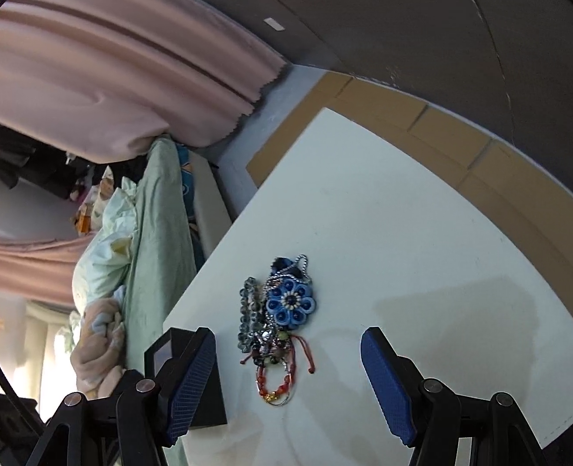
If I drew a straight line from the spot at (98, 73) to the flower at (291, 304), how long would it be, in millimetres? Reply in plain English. They're about 1593 mm apart.
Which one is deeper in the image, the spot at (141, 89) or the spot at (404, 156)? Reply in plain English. It would be the spot at (141, 89).
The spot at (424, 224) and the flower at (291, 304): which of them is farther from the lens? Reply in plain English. The flower at (291, 304).
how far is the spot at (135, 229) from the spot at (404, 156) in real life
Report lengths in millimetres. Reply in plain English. ~926 mm
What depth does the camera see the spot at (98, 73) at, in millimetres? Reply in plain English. 989 mm, roughly.
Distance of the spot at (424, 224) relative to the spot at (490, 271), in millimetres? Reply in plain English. Estimated: 56 mm.
